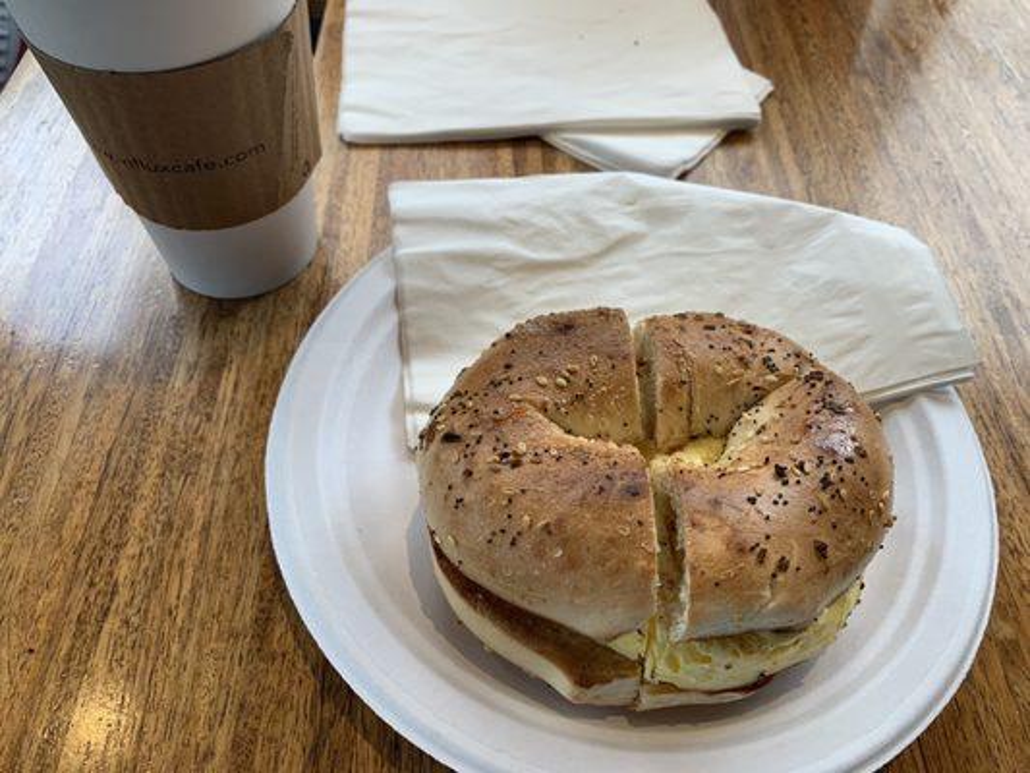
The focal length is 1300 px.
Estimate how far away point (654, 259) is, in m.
0.41
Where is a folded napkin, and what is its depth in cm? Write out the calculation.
Pixel: (663, 271)
Edge pixels: (397, 254), (947, 294)
Apparent size = sqrt((947 - 397)^2 + (294 - 254)^2) = 551 px
True size: about 17.1 cm
Depth = focal length * true size / apparent size = 1300 * 17.1 / 551 = 40.3 cm
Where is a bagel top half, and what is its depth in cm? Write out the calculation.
Pixel: (634, 476)
Edge pixels: (418, 457), (889, 495)
Apparent size = sqrt((889 - 418)^2 + (495 - 457)^2) = 473 px
True size: about 11.2 cm
Depth = focal length * true size / apparent size = 1300 * 11.2 / 473 = 30.8 cm
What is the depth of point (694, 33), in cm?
51.4
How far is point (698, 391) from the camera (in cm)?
33.3
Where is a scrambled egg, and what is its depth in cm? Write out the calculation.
Pixel: (727, 648)
Edge pixels: (717, 437), (729, 688)
Apparent size = sqrt((729 - 717)^2 + (688 - 437)^2) = 251 px
True size: about 5.8 cm
Depth = focal length * true size / apparent size = 1300 * 5.8 / 251 = 30.0 cm
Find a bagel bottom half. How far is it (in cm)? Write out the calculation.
Pixel: (561, 650)
Edge pixels: (437, 580), (743, 696)
Apparent size = sqrt((743 - 437)^2 + (696 - 580)^2) = 327 px
True size: about 7.6 cm
Depth = focal length * true size / apparent size = 1300 * 7.6 / 327 = 30.2 cm
